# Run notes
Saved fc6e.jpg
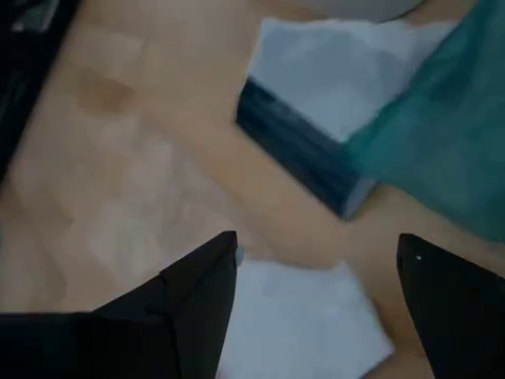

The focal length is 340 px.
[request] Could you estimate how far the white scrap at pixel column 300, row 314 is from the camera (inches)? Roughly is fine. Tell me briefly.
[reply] Depth: 6in.
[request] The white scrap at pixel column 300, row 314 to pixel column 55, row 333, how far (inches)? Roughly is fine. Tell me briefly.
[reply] ~5in
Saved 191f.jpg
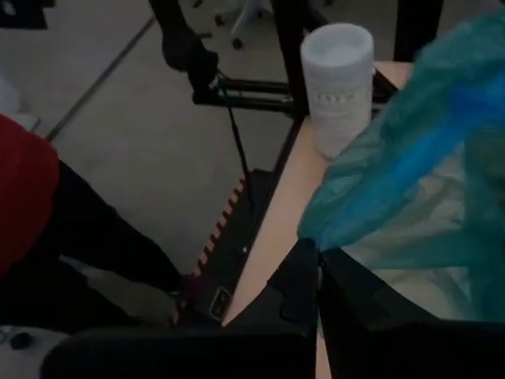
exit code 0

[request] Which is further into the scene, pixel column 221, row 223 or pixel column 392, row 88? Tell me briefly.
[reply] That would be pixel column 221, row 223.
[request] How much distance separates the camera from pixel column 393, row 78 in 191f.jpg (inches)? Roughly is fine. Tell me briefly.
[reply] Roughly 27in from the viewpoint.
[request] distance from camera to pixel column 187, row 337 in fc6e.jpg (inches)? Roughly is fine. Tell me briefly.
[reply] Somewhere near 3in.
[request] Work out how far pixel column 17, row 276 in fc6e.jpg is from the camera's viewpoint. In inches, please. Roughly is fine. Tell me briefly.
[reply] Somewhere near 16in.
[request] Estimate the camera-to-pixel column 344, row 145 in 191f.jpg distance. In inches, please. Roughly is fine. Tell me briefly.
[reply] 24in from the camera.
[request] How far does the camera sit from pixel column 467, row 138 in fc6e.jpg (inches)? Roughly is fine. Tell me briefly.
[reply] The depth is 4in.
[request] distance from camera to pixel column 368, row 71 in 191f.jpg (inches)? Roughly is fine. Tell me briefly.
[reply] About 20in.
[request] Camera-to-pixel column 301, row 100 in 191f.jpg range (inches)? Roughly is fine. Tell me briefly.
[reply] Pixel column 301, row 100 in 191f.jpg sits about 28in away.
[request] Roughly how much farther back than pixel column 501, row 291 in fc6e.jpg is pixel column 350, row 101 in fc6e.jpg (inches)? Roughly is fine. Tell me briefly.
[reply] Around 3in, I think.
